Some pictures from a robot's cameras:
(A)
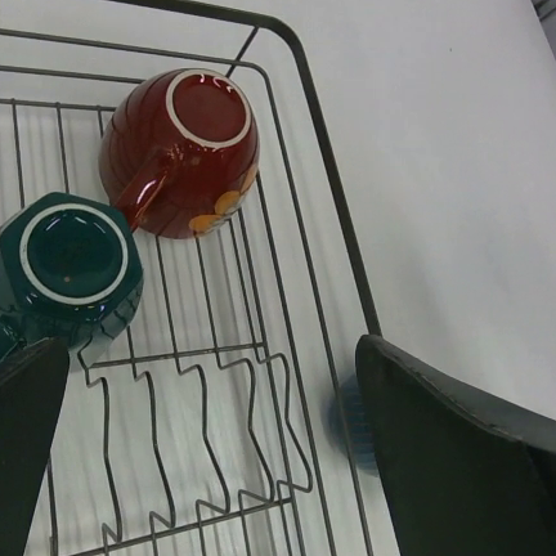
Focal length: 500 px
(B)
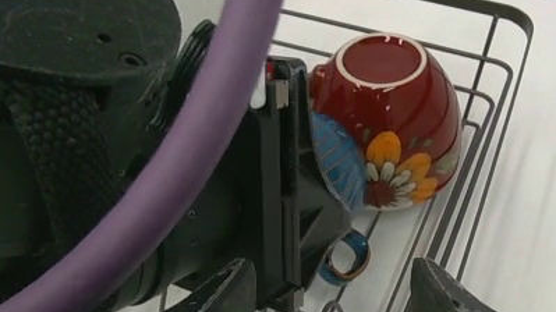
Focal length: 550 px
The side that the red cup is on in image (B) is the right.
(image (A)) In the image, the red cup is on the left.
